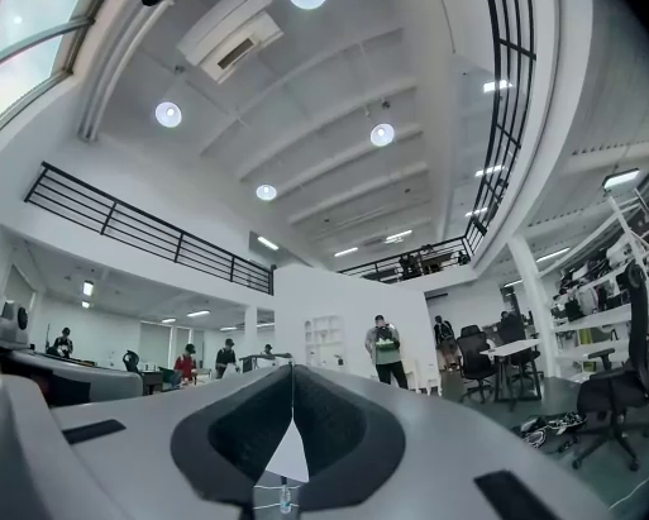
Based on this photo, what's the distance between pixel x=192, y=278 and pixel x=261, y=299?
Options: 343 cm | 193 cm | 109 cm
193 cm
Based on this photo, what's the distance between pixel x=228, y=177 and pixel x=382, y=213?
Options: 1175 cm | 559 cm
559 cm
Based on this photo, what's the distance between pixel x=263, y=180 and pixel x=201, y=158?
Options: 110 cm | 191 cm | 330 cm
191 cm
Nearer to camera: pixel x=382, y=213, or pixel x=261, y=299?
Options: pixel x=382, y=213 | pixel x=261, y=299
pixel x=261, y=299
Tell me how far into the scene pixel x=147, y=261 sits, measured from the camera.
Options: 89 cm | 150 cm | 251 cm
251 cm
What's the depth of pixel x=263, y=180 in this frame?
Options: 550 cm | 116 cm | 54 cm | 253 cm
550 cm
